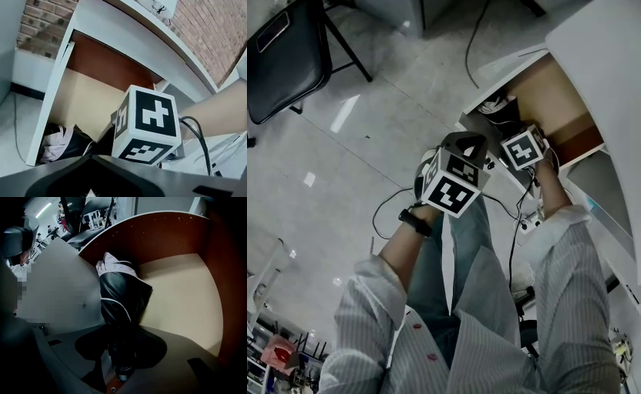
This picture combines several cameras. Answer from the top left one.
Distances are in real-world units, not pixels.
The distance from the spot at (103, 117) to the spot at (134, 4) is 27.5 centimetres.
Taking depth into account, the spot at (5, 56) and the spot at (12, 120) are 39.7 centimetres apart.
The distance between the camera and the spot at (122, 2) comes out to 16.1 centimetres.
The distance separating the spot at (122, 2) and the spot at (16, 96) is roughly 91.9 centimetres.
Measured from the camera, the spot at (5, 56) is 39.8 centimetres away.
